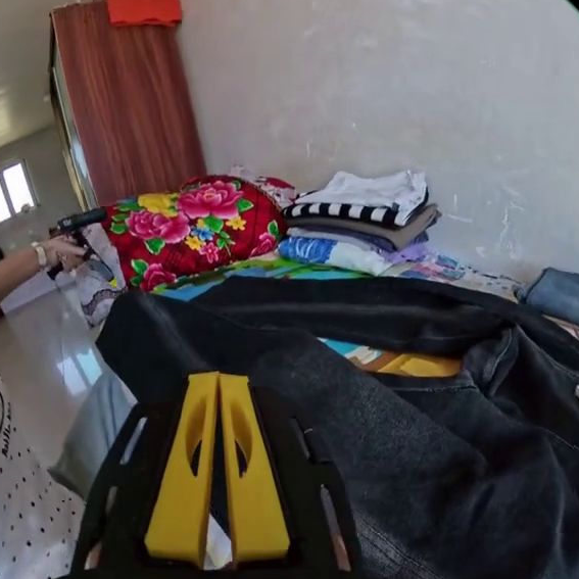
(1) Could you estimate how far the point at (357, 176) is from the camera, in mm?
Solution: 1553 mm.
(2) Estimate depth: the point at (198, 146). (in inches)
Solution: It's roughly 89 in from the lens.
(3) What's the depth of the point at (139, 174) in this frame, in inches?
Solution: Somewhere near 77 in.
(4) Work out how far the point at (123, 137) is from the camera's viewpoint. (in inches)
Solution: The camera is 70 in from the point at (123, 137).
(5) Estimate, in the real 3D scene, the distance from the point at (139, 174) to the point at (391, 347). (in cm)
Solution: Roughly 212 cm.
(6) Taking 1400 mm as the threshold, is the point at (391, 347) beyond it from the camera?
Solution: no
